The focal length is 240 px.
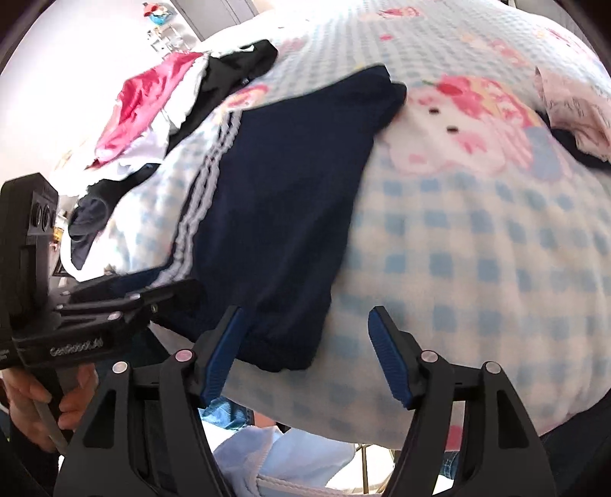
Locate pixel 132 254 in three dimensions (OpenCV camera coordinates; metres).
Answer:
(-0.201, 0.005, 0.221)

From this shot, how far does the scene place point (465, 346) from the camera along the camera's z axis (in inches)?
3.70

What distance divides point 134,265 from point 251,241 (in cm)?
15.8

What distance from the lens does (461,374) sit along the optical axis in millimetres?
63

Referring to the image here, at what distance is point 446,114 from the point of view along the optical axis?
0.535 feet

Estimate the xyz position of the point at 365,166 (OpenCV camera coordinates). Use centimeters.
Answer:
(4.6, -6.2, 16.5)

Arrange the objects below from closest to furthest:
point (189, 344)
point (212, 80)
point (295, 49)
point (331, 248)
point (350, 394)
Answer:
point (350, 394) → point (331, 248) → point (189, 344) → point (212, 80) → point (295, 49)

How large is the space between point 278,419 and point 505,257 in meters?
0.19

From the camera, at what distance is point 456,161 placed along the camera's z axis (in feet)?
0.44

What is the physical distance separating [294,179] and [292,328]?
0.11 m

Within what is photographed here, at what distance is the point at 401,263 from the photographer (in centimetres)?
12.6

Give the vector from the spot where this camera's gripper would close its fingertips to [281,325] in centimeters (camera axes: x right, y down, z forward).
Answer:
(-1.5, 0.9, 0.5)

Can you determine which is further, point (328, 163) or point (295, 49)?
point (295, 49)

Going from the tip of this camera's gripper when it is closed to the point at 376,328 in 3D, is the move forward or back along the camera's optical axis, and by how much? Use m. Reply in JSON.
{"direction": "back", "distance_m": 0.031}

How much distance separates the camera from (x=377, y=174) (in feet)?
0.52

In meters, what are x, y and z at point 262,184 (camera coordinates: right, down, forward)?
(-0.035, -0.054, 0.188)

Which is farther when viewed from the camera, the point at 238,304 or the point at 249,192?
the point at 249,192

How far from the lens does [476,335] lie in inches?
3.67

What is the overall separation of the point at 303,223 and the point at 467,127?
168 millimetres

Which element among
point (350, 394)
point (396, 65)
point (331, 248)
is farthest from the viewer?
point (396, 65)

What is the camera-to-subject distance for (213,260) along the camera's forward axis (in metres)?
0.17

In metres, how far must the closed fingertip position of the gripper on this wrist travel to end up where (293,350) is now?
0.02

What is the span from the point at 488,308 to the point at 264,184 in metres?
0.18

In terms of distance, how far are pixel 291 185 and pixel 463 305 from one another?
0.14m

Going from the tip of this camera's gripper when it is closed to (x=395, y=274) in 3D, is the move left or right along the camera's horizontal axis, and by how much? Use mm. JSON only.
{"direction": "right", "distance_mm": 51}

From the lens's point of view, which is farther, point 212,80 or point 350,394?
point 212,80

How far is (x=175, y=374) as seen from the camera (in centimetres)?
6.1
